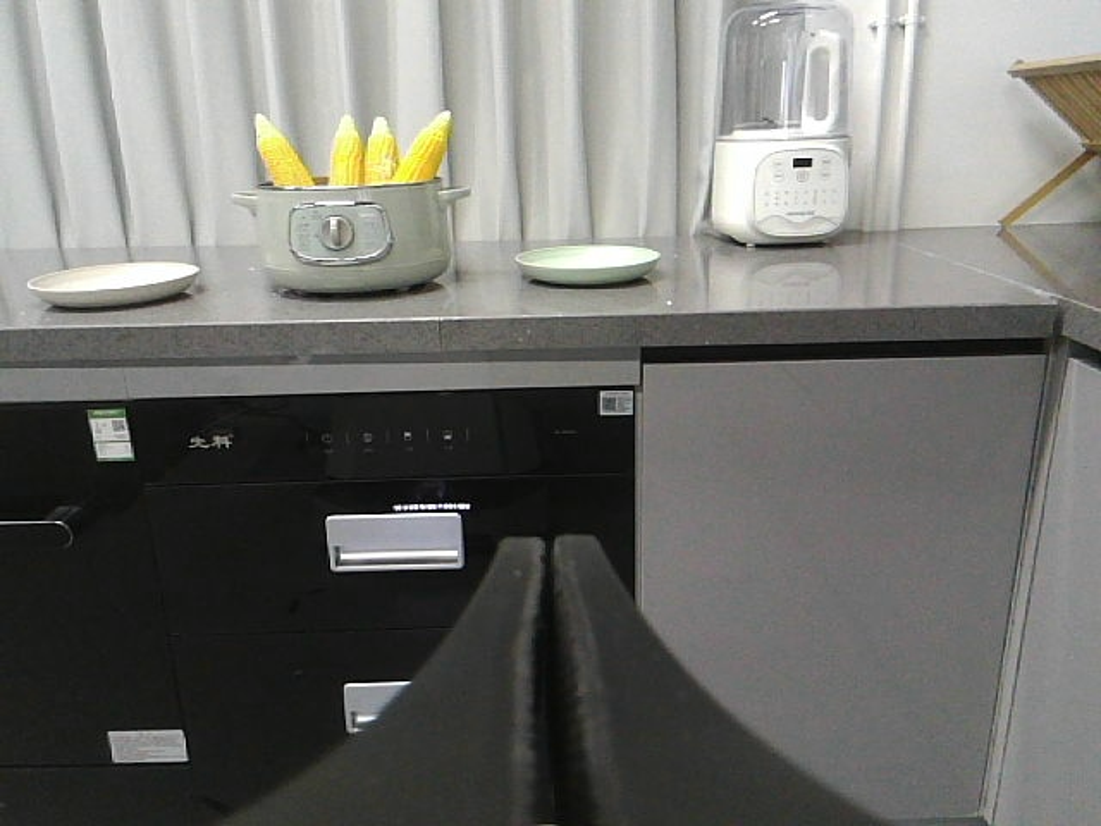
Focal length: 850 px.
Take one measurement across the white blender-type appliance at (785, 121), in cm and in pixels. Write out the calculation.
Real size: about 21.7 cm
Edge pixels: (719, 121), (846, 122)
Size in the image = sqrt((846 - 719)^2 + (122 - 121)^2) = 127 px
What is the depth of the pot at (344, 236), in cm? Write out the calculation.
Real size: about 24.4 cm
Edge pixels: (258, 239), (449, 234)
Size in the image = sqrt((449 - 258)^2 + (239 - 234)^2) = 191 px
Distance = focal length * real size / size in the image = 850 * 24.4 / 191 = 108.6 cm
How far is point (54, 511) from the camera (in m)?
1.047
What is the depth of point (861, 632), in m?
1.086
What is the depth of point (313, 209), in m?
1.056
